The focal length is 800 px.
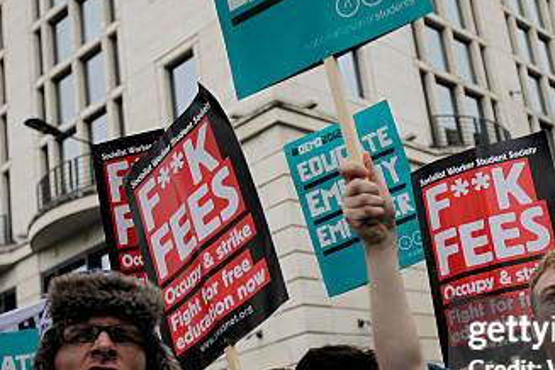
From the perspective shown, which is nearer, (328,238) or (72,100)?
(328,238)

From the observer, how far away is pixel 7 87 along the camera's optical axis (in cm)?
2099

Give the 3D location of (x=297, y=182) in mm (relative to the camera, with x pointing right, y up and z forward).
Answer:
(170, 19, 6503)

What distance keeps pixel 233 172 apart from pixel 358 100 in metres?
11.7

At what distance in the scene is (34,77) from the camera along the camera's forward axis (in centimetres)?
2011

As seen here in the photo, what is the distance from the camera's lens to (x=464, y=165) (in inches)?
212

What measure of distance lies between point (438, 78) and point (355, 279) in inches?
514

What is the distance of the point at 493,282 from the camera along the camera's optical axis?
16.4ft

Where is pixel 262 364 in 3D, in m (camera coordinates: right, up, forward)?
(-0.25, -2.94, 13.01)

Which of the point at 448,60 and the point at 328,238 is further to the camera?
the point at 448,60

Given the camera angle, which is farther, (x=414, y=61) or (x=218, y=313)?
(x=414, y=61)

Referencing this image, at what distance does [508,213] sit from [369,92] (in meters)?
11.0

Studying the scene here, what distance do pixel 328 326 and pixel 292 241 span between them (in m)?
1.53

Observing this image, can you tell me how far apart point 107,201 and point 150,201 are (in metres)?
0.92

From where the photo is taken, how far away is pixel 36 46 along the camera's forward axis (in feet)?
67.1

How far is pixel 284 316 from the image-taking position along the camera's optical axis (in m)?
13.0

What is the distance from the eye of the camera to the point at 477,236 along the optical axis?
511 cm

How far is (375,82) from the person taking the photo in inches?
630

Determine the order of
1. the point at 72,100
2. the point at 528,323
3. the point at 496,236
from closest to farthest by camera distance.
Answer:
the point at 528,323
the point at 496,236
the point at 72,100

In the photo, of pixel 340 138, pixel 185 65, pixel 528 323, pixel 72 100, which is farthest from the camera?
pixel 72 100

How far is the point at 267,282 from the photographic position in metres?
3.79

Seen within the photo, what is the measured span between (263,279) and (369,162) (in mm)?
1871

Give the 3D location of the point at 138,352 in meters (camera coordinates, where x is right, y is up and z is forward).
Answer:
(-0.36, -0.44, 2.12)
